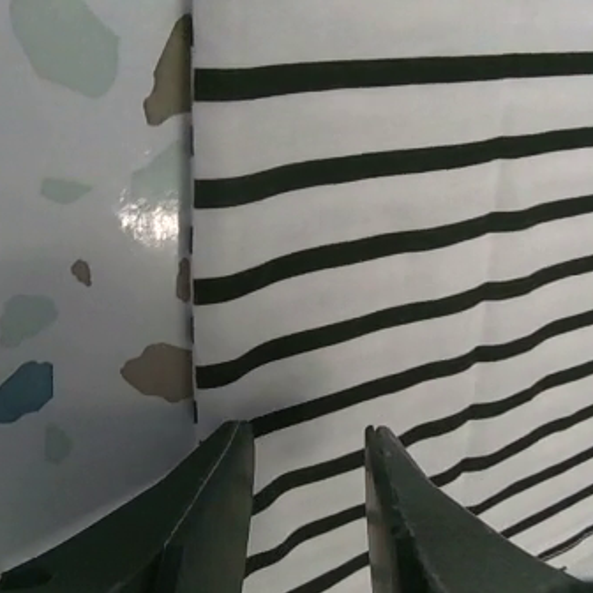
> Quick one: lateral offset from the jaws to the striped cloth at (x=563, y=210)?
1. 6.9 centimetres left
2. 6.9 centimetres right
2.
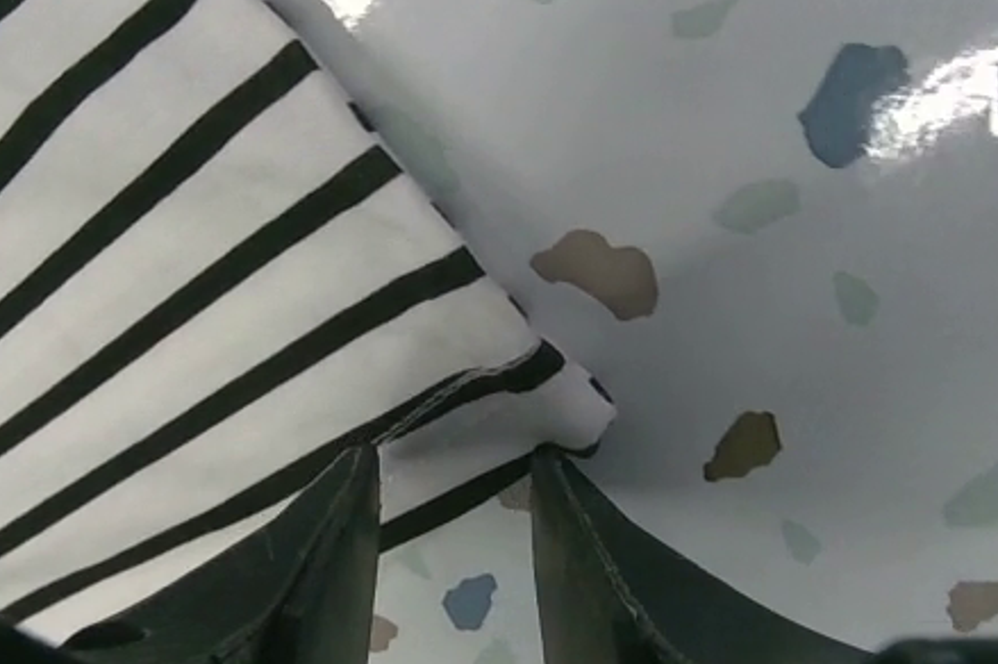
> Quick one: lateral offset from the jaws to the cloth at (x=55, y=260)?
1. 7.3 centimetres left
2. 7.3 centimetres right
1.
